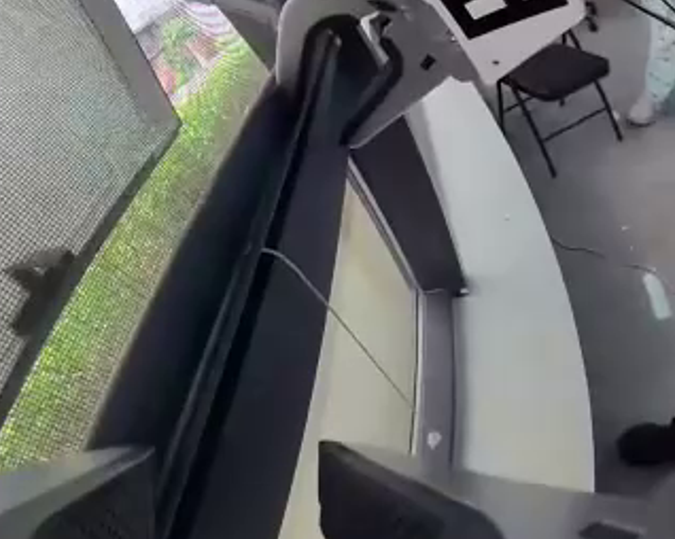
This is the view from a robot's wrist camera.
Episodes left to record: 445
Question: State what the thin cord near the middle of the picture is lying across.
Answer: The thin cord runs across the pale panel and its dark frame.

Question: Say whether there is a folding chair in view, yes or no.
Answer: Yes, a black folding chair is in view.

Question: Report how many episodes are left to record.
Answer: 445 episodes

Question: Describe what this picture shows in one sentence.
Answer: A gripper's dark jaws reach in from the bottom edge over a long dark frame with a pale panel and a curved white surface, beside a mesh screen with greenery behind it.

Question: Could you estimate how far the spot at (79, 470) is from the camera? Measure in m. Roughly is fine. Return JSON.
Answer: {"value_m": 0.04}

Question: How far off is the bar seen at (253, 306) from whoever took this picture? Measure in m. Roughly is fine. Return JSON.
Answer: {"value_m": 0.14}

